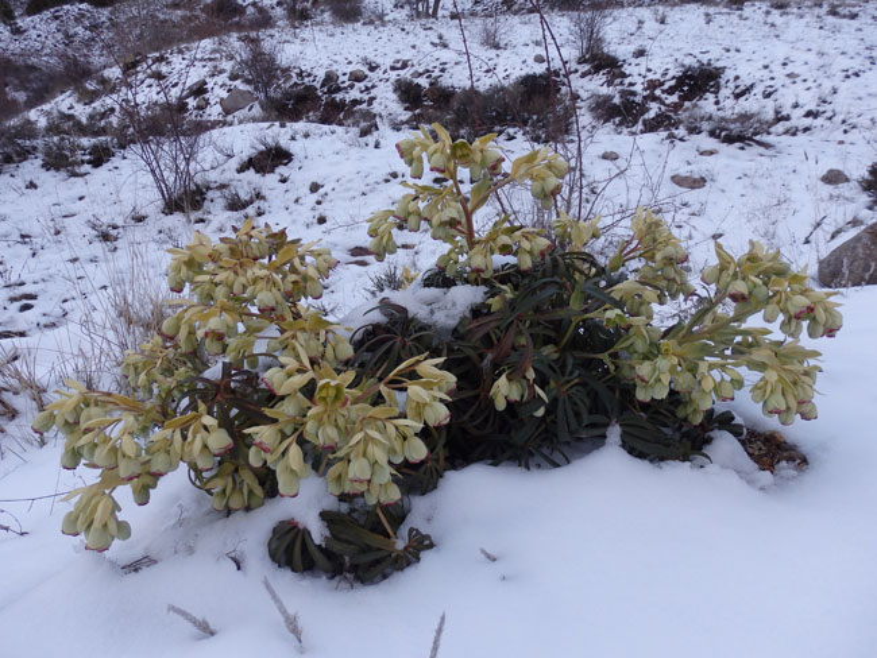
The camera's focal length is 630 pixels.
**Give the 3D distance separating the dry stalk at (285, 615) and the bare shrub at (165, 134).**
130.7 inches

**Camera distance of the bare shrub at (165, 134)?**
129.5 inches

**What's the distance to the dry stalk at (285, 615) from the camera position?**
20.2 inches

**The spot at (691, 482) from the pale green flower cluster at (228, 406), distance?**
19.8 inches

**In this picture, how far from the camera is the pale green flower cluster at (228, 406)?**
24.9 inches

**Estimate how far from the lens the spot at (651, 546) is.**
24.3 inches

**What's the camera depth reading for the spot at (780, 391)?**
23.6 inches

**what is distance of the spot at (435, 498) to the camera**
27.1 inches

